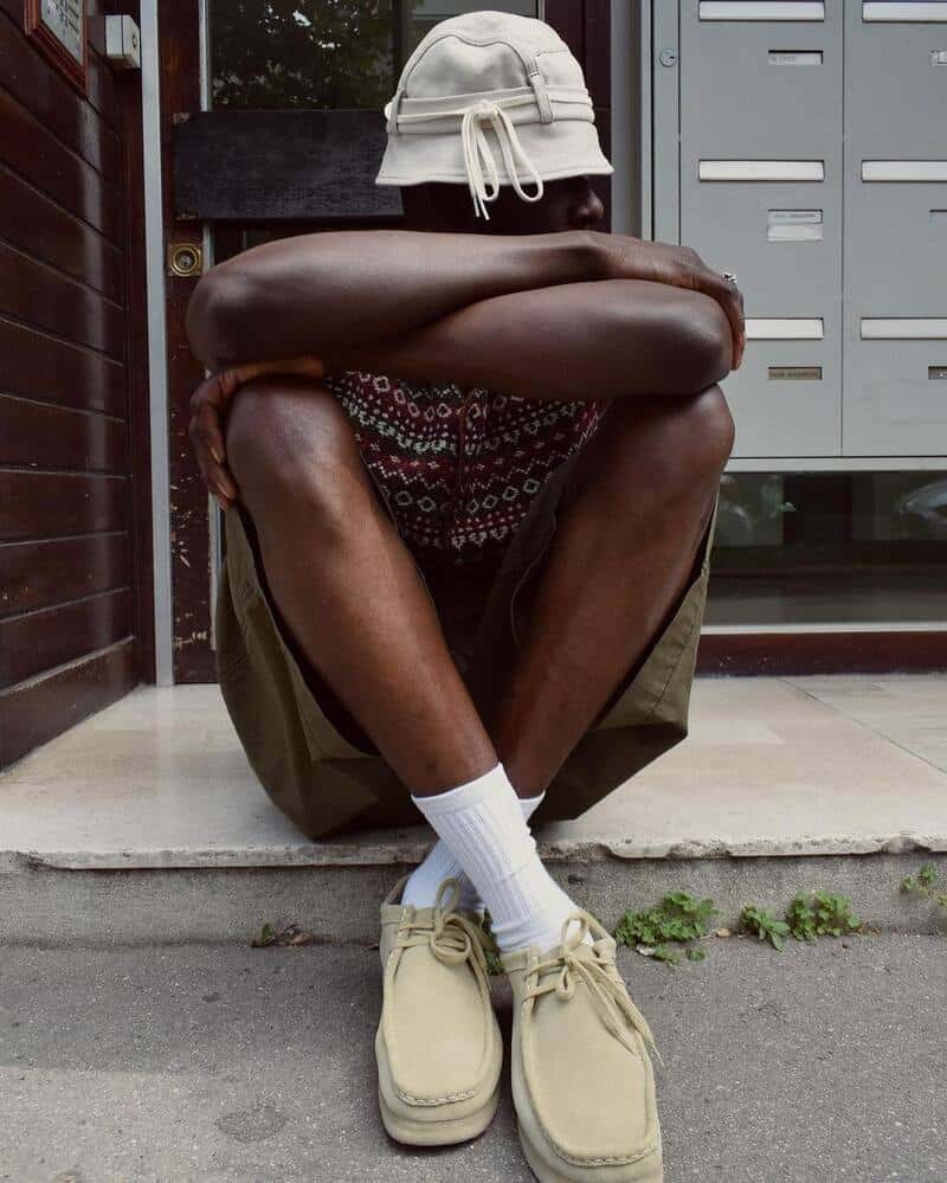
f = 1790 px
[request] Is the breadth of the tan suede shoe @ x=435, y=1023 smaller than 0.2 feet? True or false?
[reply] False.
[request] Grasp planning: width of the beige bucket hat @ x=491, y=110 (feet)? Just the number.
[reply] 0.6
